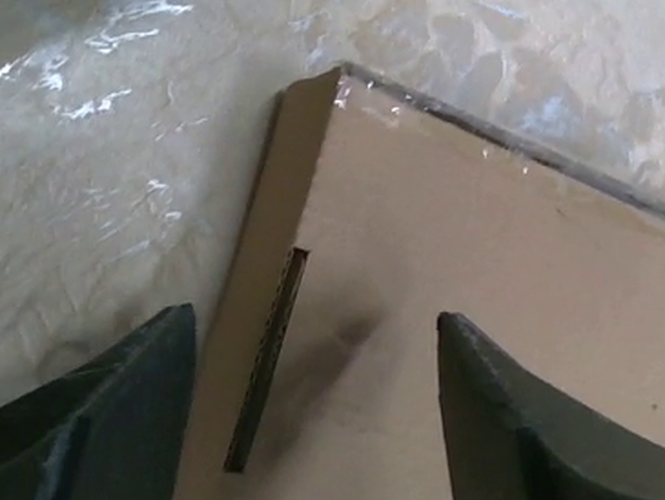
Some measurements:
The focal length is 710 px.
Weighing the spot at (605, 207) against the spot at (629, 181) for camera distance, the nearer is the spot at (605, 207).
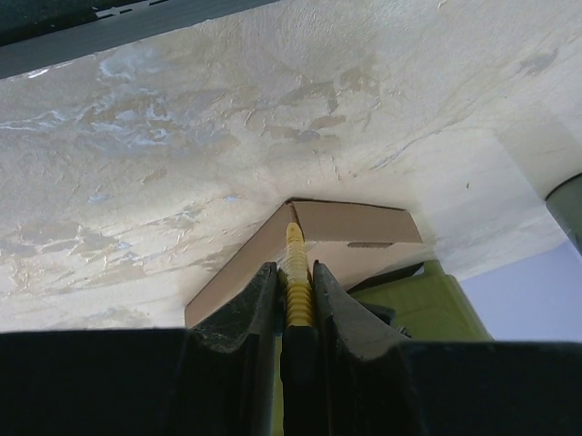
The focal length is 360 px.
Weighing the spot at (145, 44) against the spot at (430, 165) for camera distance, the nearer is the spot at (145, 44).
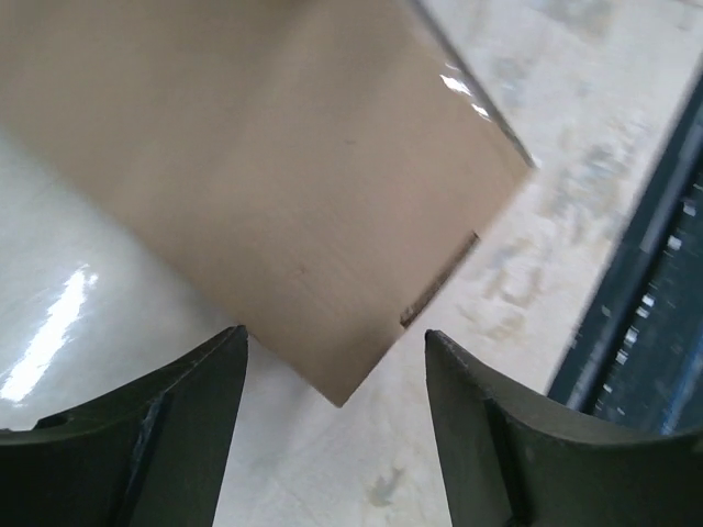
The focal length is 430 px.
Weighing the spot at (683, 349) against the spot at (288, 23) for camera distance, the nearer is the spot at (288, 23).
